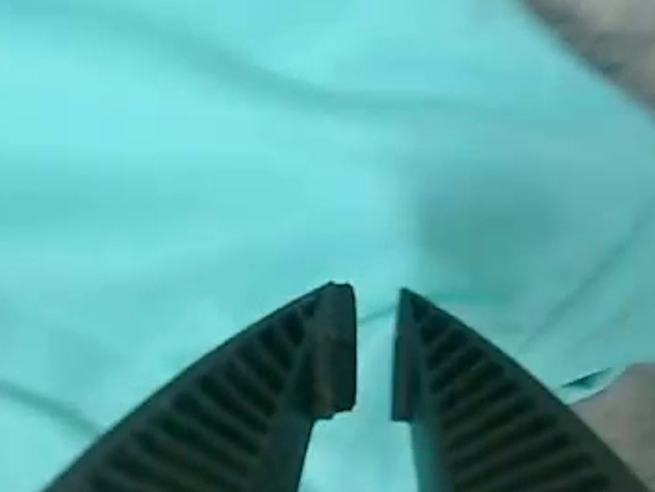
The z-distance from the camera to pixel x=566, y=190 is 15.7 cm.
From the viewpoint of this photo, pixel x=442, y=86 is 15.3 cm away.
Measured in 3D, the distance from pixel x=490, y=49 to pixel x=609, y=478 is 8.8 cm.
Of pixel x=513, y=233 and pixel x=609, y=478, the more remote from the camera is pixel x=513, y=233.
Looking through the camera, pixel x=490, y=49 is about 15.3 cm away.
From where the picture was taken, pixel x=377, y=279 is about 16.4 cm away.
